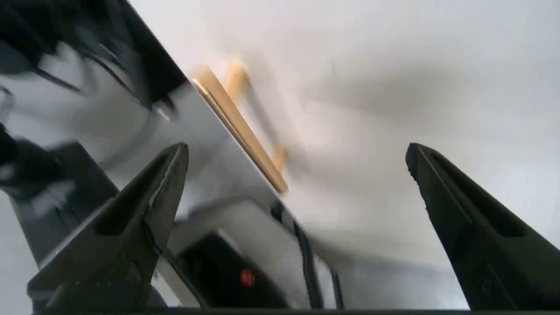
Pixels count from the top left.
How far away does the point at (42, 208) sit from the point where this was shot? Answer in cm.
44.0
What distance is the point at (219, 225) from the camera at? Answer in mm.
628
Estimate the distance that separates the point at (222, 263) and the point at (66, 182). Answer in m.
0.311
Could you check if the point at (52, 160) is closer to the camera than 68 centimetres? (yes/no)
yes
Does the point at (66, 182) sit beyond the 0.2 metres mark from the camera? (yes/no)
yes
